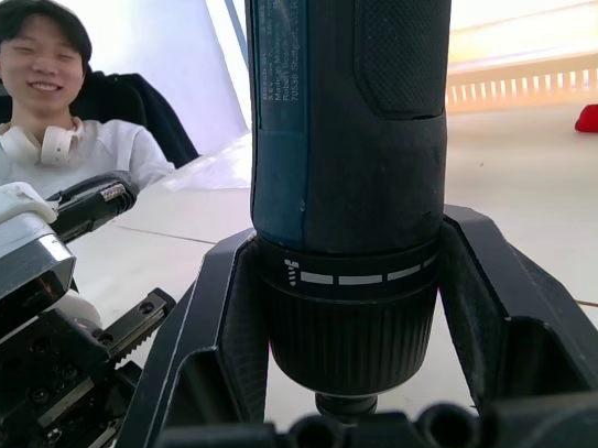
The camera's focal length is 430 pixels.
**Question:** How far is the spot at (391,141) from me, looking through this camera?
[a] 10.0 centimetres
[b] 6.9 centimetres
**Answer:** [b] 6.9 centimetres

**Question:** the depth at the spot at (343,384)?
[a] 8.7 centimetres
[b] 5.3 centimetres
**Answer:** [a] 8.7 centimetres

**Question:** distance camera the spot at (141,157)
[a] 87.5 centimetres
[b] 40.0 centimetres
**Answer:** [a] 87.5 centimetres

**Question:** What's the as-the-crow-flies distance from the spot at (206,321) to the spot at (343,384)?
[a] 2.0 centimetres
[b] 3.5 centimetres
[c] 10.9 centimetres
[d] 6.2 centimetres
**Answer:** [b] 3.5 centimetres

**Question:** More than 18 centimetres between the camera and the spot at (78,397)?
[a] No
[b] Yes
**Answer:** [a] No

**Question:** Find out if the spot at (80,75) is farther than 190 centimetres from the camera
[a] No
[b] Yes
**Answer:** [a] No

